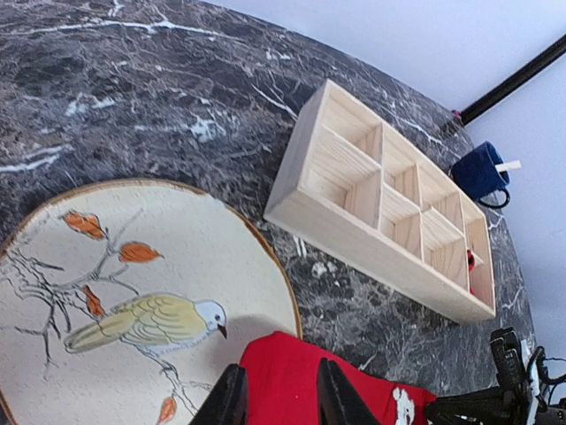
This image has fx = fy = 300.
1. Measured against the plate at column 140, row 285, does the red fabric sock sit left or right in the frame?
right
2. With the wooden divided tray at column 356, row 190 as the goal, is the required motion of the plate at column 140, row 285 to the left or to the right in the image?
right
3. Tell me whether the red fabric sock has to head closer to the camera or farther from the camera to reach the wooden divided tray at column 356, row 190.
farther
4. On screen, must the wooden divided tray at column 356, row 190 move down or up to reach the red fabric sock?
down
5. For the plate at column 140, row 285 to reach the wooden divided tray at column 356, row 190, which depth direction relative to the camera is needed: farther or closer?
farther
